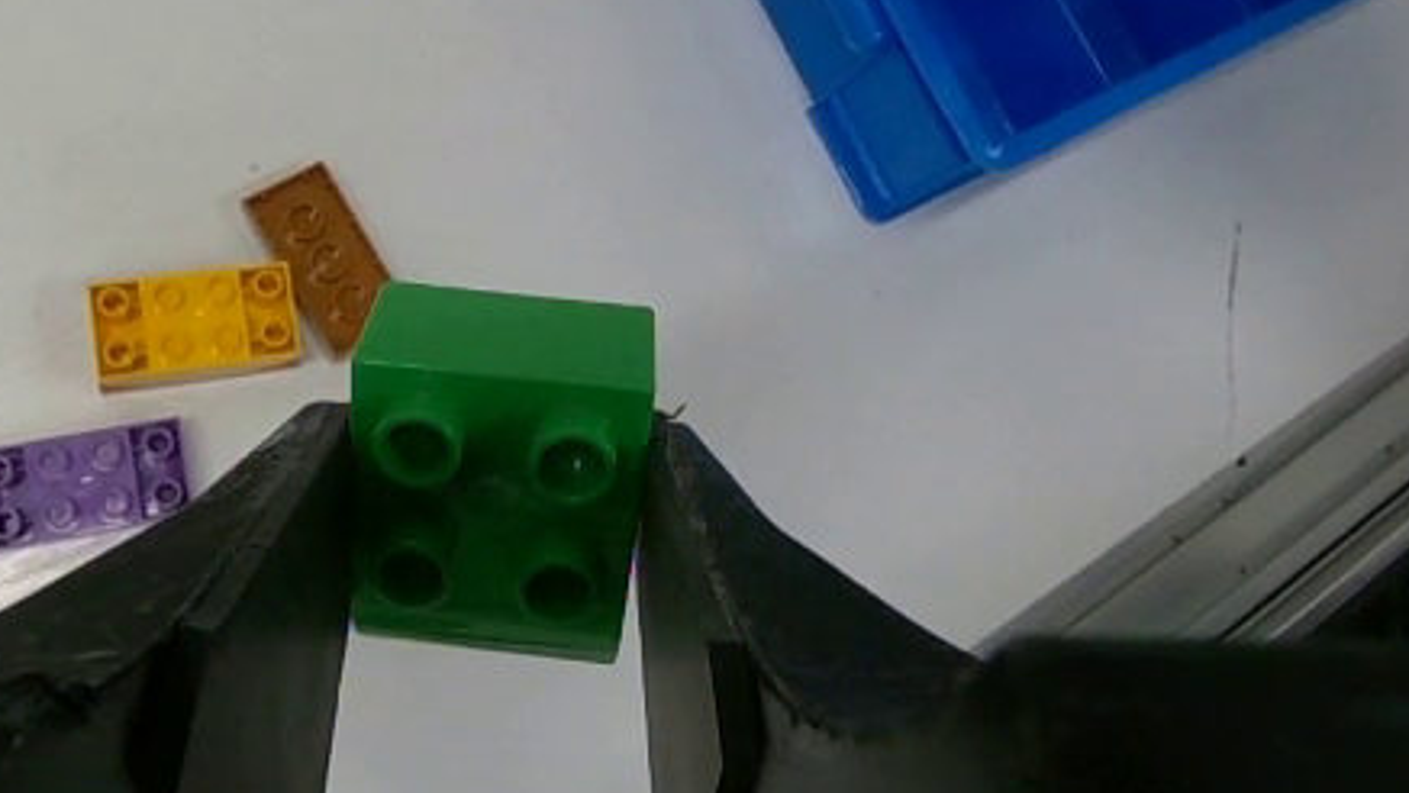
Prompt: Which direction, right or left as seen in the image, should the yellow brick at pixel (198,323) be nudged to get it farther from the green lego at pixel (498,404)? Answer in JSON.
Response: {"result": "left"}

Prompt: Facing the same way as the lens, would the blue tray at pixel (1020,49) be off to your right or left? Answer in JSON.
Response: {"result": "right"}

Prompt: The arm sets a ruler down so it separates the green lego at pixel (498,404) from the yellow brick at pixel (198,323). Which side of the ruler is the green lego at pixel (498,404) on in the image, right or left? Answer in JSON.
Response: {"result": "right"}

